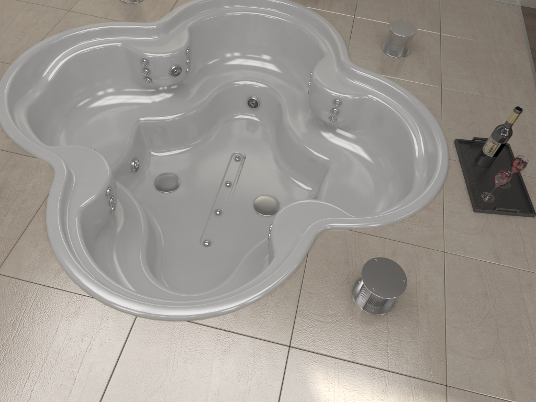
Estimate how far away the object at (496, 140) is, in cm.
191.8
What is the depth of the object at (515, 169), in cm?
191.0
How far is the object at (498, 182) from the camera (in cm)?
185.5
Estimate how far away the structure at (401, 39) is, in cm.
246.9
